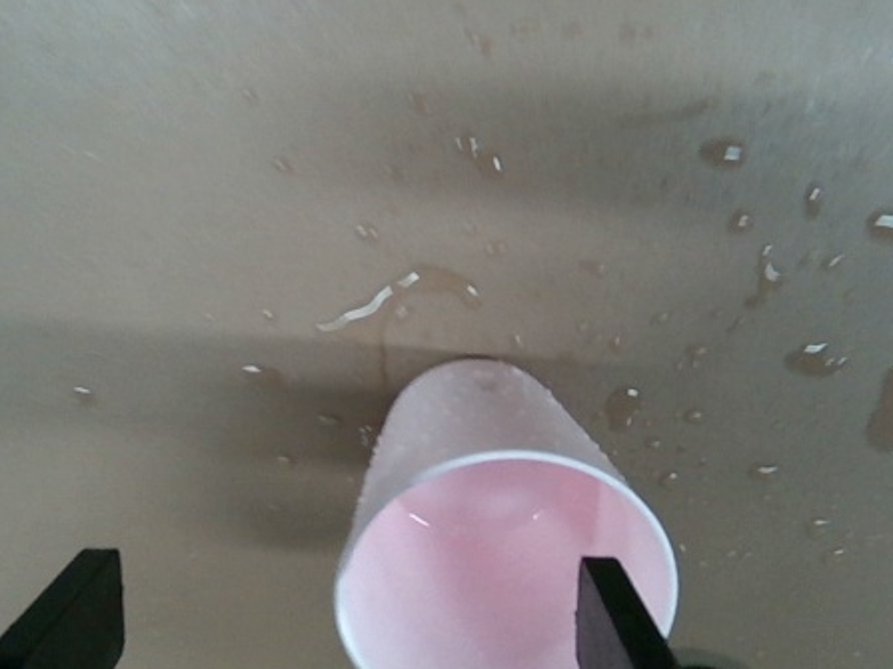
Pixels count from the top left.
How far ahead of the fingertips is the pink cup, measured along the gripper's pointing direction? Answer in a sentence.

The along-axis distance from the fingertips to the pink cup works out to 9.1 centimetres.

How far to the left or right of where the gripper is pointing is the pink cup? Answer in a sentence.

The TCP must translate sideways to align with the pink cup, by 3.9 centimetres to the right.

